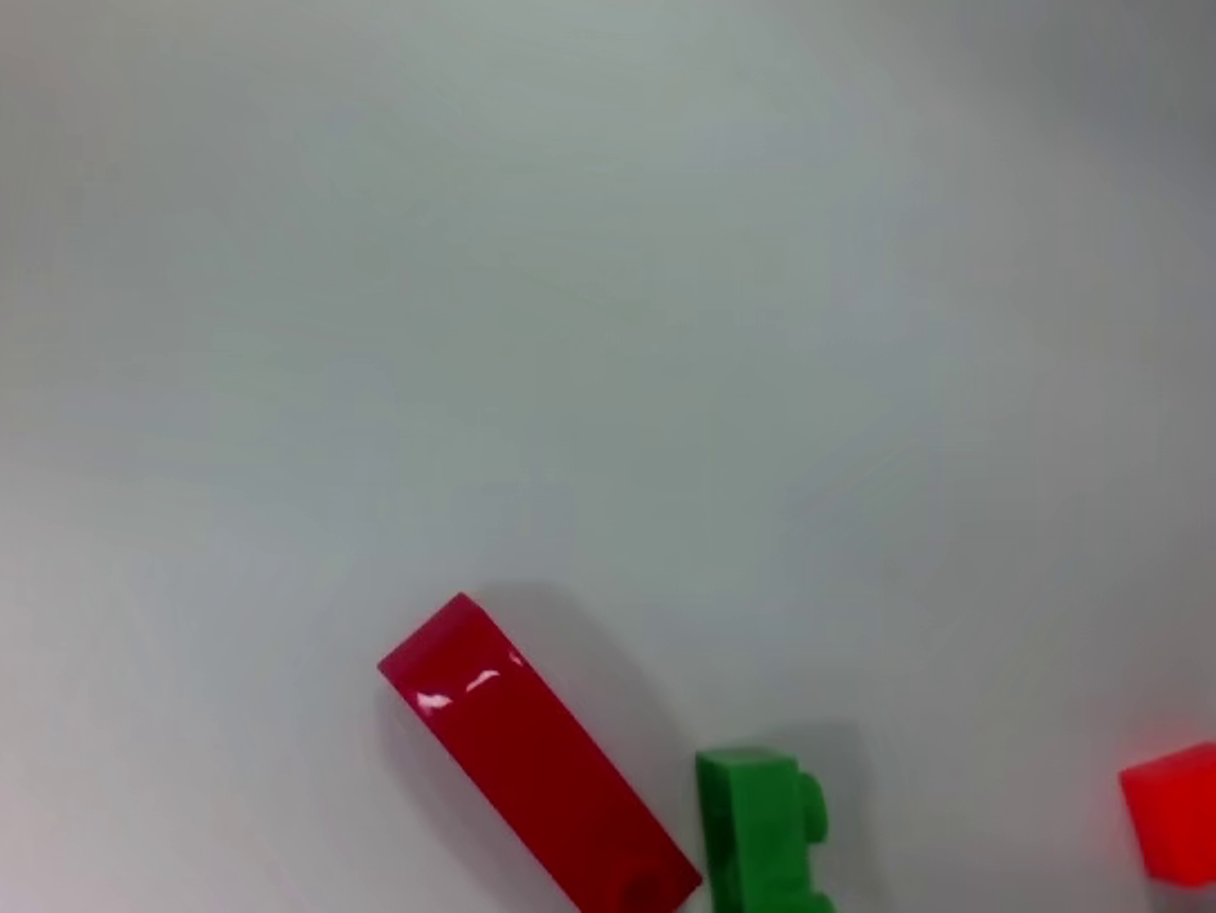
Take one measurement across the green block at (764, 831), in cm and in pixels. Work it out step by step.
True size ≈ 1.6 cm
Endpoints: (703, 836), (826, 827)
Size in the image = sqrt((826 - 703)^2 + (836 - 827)^2) = 123 px
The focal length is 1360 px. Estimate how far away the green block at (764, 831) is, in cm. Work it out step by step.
Depth = focal length * true size / size in the image = 1360 * 1.6 / 123 = 17.7 cm
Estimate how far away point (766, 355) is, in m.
0.197
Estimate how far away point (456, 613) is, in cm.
17.7
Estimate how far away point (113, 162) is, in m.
0.189
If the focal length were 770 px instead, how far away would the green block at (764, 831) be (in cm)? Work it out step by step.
Depth = focal length * true size / size in the image = 770 * 1.6 / 123 = 10.0 cm
